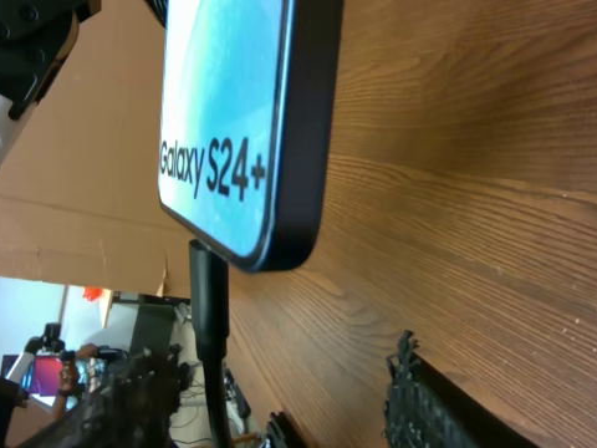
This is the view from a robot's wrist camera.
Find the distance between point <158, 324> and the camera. approximately 142.3 in
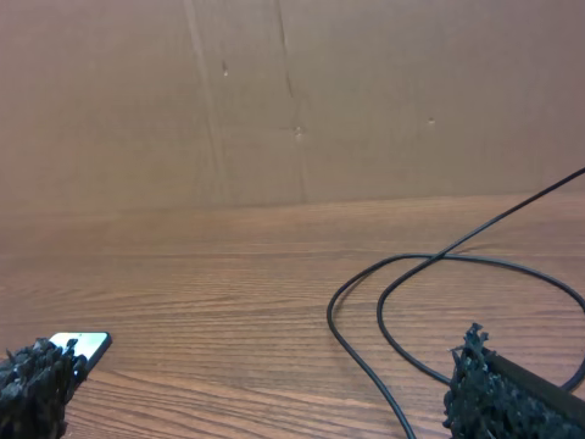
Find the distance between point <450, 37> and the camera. approximately 20.4 in
